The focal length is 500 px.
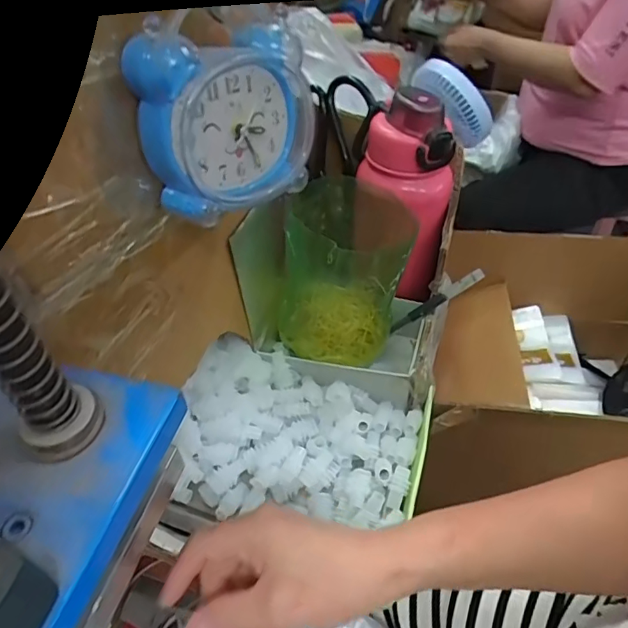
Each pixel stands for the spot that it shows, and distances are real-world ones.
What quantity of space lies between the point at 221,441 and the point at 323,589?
0.582ft

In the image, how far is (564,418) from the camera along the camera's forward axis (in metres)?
0.72

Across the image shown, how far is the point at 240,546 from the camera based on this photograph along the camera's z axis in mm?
282

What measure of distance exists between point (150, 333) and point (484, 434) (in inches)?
23.26

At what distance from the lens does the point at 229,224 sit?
353mm

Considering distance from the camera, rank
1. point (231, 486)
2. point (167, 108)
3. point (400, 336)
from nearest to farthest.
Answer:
point (167, 108) < point (231, 486) < point (400, 336)

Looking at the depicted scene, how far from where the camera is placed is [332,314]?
19.01 inches

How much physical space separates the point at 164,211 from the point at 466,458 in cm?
66.0

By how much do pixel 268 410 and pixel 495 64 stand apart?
3.524ft

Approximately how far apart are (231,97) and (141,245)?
0.10 metres

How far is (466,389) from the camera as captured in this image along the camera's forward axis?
1.02 m

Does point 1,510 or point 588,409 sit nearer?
point 1,510

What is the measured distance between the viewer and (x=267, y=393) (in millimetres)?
437

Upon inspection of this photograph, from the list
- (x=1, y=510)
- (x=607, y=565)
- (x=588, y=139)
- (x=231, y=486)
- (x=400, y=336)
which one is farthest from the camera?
(x=588, y=139)

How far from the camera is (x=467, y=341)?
1.01 meters

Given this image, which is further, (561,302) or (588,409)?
(561,302)

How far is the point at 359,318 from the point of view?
48.3 centimetres

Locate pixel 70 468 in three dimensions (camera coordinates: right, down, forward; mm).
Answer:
(-94, 60, 194)

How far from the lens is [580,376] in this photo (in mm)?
1069

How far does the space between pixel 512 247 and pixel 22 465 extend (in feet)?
3.35

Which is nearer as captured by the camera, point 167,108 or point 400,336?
point 167,108

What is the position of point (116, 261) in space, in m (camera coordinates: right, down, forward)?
(-0.111, -0.030, 0.282)

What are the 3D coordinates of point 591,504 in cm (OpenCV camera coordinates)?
(17.6, 12.1, 32.0)
